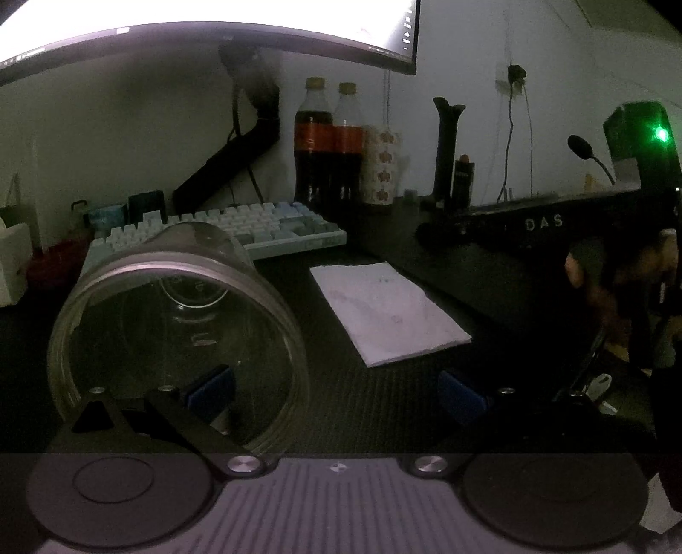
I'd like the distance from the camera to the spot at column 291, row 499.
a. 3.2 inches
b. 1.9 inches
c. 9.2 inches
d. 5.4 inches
b
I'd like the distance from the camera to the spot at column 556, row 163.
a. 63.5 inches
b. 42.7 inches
b
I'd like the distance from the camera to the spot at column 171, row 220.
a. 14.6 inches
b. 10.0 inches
a
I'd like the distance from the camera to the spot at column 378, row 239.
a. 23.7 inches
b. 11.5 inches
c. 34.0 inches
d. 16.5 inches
d
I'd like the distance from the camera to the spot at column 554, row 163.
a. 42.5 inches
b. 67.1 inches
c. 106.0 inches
a
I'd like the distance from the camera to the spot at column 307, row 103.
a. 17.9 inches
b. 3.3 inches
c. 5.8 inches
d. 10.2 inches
a
